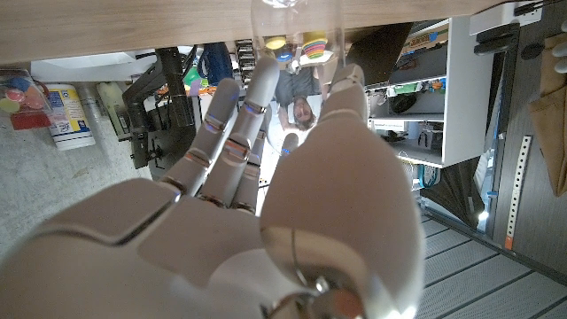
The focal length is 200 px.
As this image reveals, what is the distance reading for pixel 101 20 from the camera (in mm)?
256

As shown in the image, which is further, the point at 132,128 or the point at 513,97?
the point at 513,97

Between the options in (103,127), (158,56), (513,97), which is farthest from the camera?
(513,97)

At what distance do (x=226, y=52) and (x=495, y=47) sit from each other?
2.333ft

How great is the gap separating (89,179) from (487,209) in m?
2.795

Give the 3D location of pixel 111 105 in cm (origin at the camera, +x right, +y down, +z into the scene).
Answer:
(-67.9, -21.7, 79.1)

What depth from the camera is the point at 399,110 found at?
2.015m

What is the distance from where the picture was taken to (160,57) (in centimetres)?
41.8

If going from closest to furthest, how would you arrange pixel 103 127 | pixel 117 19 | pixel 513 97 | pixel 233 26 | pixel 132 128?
pixel 117 19 → pixel 233 26 → pixel 132 128 → pixel 103 127 → pixel 513 97

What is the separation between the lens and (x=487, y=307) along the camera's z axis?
1335 mm

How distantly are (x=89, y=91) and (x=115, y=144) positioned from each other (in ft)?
1.240

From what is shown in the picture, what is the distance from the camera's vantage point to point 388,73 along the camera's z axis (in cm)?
57.8

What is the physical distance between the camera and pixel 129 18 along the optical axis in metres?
0.261

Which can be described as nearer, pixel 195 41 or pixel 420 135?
pixel 195 41

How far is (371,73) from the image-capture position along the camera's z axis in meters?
0.639

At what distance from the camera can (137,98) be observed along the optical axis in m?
0.547

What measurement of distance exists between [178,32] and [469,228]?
2618 mm

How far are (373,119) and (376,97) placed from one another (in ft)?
0.695

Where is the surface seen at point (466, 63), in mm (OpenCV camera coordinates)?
(1338, -668, 1407)

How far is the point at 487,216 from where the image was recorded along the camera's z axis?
67.72 inches

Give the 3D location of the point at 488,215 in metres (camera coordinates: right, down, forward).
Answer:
(1.821, 0.416, 1.712)

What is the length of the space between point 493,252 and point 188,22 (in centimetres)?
257.2
